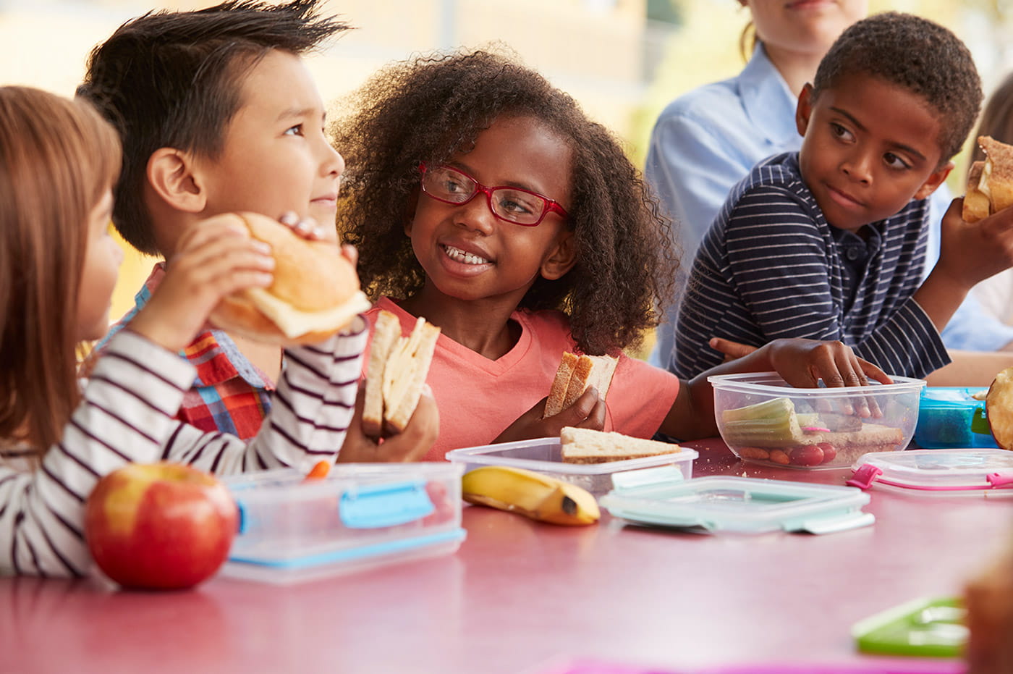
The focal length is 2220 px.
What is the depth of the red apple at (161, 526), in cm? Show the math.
Opposite edges: (84, 526), (239, 526)
Actual span ≈ 8.9 cm
Span in pixels = 239 - 84 = 155 px
Depth = focal length · actual span / span in pixels = 2220 · 8.9 / 155 = 127.5 cm
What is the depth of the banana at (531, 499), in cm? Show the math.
Opposite edges: (462, 476), (600, 513)
Actual span ≈ 9.3 cm
Span in pixels = √((600 - 462)² + (513 - 476)²) = 143 px
Depth = focal length · actual span / span in pixels = 2220 · 9.3 / 143 = 144.4 cm
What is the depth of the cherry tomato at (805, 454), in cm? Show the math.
Opposite edges: (789, 457), (824, 454)
Actual span ≈ 2.6 cm
Span in pixels = √((824 - 789)² + (457 - 454)²) = 35 px
Depth = focal length · actual span / span in pixels = 2220 · 2.6 / 35 = 164.9 cm
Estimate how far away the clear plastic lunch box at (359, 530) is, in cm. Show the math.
Opposite edges: (229, 555), (466, 533)
Actual span ≈ 14.3 cm
Span in pixels = √((466 - 229)² + (555 - 533)²) = 238 px
Depth = focal length · actual span / span in pixels = 2220 · 14.3 / 238 = 133.4 cm
